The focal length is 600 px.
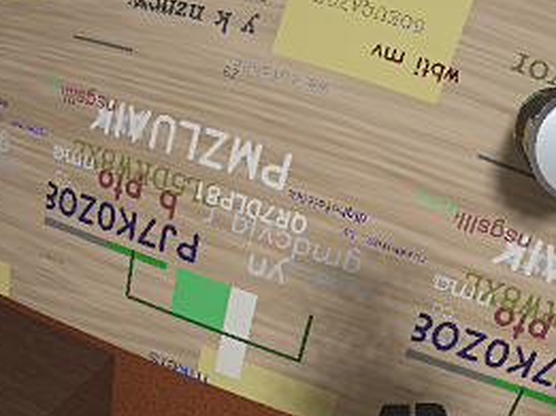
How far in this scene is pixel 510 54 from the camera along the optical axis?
40.3 centimetres

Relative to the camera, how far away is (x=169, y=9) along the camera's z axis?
0.48m

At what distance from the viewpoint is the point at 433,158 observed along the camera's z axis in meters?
0.44

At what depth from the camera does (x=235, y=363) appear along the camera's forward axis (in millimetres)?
529

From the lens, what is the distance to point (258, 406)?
159.3 centimetres

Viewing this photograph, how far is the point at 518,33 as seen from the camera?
1.306 feet
